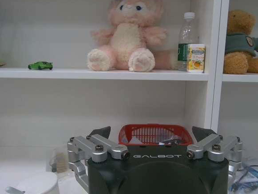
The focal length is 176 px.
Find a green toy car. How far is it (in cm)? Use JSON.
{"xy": [40, 65], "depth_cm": 51.3}
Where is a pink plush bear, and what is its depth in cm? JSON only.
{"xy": [128, 34], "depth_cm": 55.4}
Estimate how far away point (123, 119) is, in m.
0.74
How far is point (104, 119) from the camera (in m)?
0.74
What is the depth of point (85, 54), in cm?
69.4
